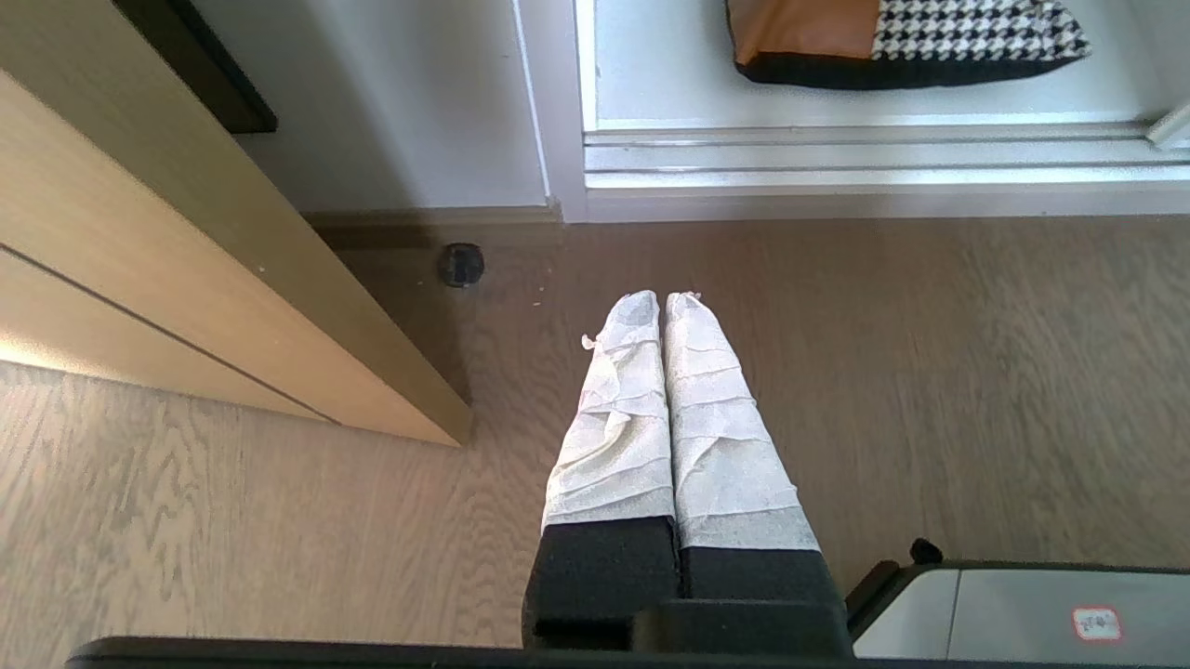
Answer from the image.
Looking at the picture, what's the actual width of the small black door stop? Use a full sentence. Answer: Side to side, the width of the small black door stop is about 6 centimetres.
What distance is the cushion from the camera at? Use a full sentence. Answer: From the lens, the cushion is about 72 centimetres away.
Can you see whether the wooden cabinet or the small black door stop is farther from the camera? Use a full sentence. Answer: Out of the wooden cabinet and the small black door stop, the one further from the camera is the small black door stop.
